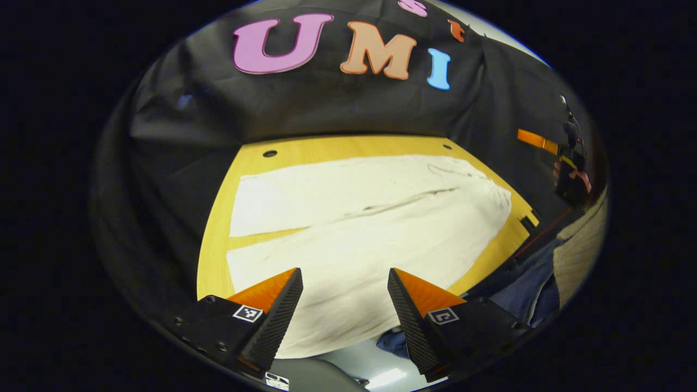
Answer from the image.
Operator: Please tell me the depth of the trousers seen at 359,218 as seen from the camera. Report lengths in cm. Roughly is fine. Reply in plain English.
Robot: 32 cm.
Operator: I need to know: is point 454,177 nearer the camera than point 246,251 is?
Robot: No.
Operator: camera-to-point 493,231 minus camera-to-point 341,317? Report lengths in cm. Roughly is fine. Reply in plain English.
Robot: 11 cm behind.
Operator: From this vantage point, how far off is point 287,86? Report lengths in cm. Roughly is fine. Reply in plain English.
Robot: Point 287,86 sits about 40 cm away.
